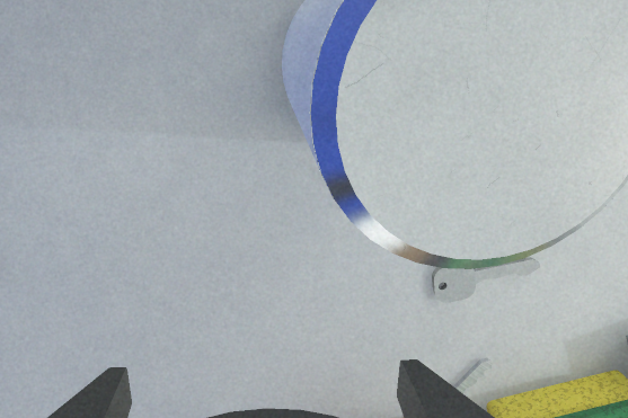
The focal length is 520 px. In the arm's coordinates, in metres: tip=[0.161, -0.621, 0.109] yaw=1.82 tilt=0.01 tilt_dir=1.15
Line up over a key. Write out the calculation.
Key: at (468, 279)
Where the gripper would land: (262, 260)
Offset right in the image: about 0.096 m
Offset up in the image: about -0.010 m
Image right, in the arm's axes = (cos(yaw), sin(yaw)) = (cos(1.82), sin(1.82)) = (-0.247, 0.969)
Image up, in the arm's axes = (-sin(yaw), cos(yaw)) = (-0.969, -0.247)
Move = offset right * image right + offset up * image up = 0.096 * (-0.247, 0.969) + (-0.010) * (-0.969, -0.247) = (-0.014, 0.095) m
Goal = tip + move = (0.161, -0.621) + (-0.014, 0.095) = (0.147, -0.526) m
Length of the move = sqrt((-0.014)^2 + 0.095^2) = 0.096 m
Lined up before moving (within 0.02 m)? 0.096 >= 0.02, so no
